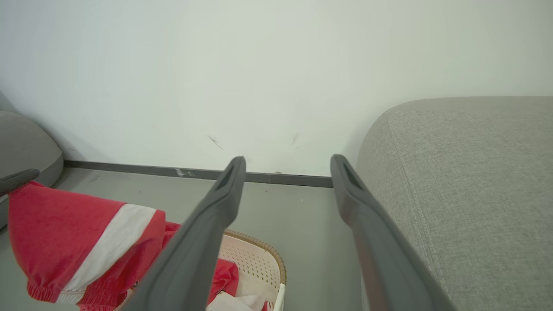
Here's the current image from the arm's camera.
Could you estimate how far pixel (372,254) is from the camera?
63 millimetres
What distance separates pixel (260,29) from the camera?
424 millimetres
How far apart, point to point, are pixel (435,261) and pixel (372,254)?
168 millimetres
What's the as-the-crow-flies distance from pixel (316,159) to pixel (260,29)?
351 millimetres
